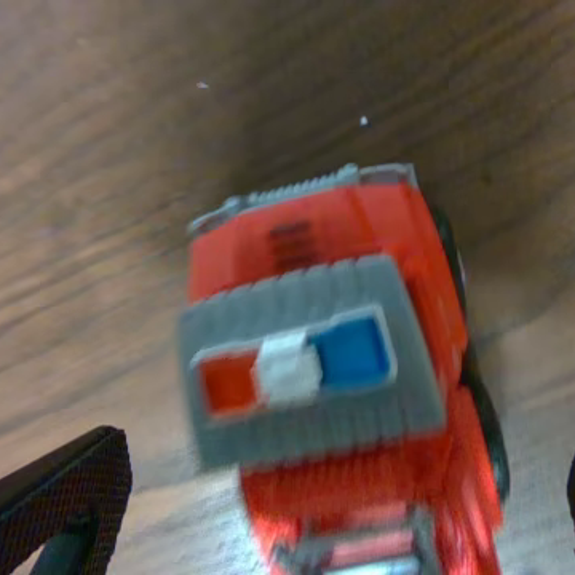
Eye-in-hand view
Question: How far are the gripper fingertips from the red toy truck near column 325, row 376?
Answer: I estimate 2.7 centimeters.

